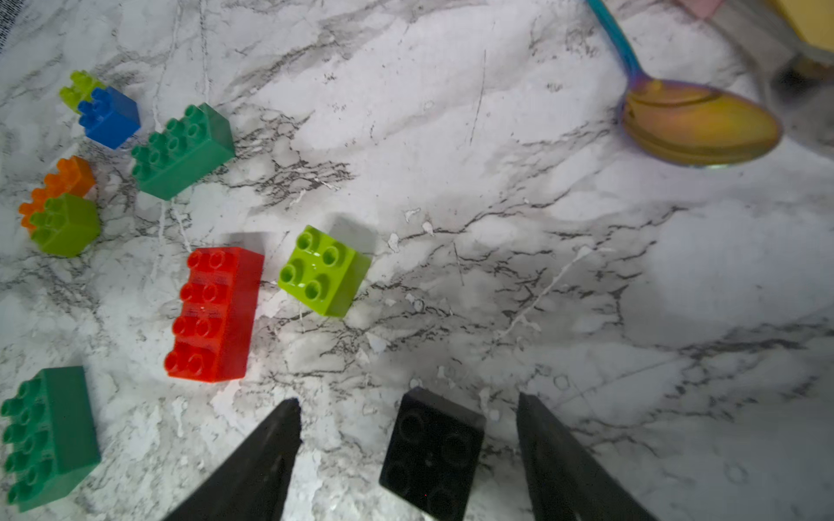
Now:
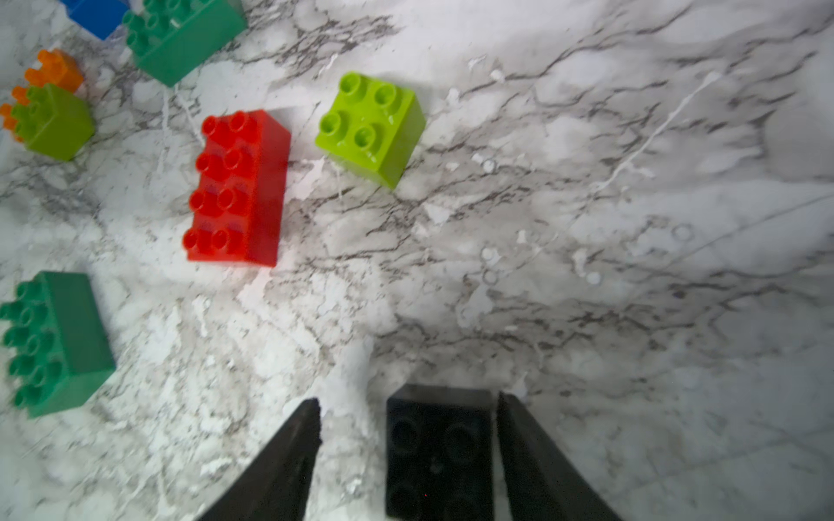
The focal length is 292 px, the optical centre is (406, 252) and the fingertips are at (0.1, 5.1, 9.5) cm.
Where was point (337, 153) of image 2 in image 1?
[294, 295]
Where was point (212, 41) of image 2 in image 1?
[204, 168]
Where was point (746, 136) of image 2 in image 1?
[608, 304]
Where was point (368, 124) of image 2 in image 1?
[318, 276]
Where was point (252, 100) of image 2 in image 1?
[234, 222]
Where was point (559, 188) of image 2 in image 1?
[470, 331]
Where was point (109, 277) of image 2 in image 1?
[102, 371]
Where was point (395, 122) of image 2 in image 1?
[339, 274]
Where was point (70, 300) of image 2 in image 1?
[65, 395]
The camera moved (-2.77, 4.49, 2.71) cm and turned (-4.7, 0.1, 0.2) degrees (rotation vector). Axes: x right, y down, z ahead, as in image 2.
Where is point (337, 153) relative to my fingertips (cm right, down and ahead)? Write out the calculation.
In image 1: (294, 295)
Lens distortion: small, but non-square pixels can throw off triangulation
Estimated depth ≈ 11.4 cm
Right of the camera ≈ -2.7 cm
Down from the camera ≈ -3.6 cm
Offset = (right, down, depth) - fingertips = (-2.7, -3.6, 11.4) - (0.1, 5.1, 9.5) = (-2.8, -8.7, 1.9) cm
Between the fingers? no
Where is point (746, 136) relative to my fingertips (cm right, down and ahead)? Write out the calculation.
In image 1: (608, 304)
Lens distortion: small, but non-square pixels can throw off triangulation
Estimated depth ≈ 9.4 cm
Right of the camera ≈ 11.1 cm
Down from the camera ≈ -3.5 cm
Offset = (right, down, depth) - fingertips = (11.1, -3.5, 9.4) - (0.1, 5.1, 9.5) = (11.0, -8.6, -0.1) cm
Between the fingers? no
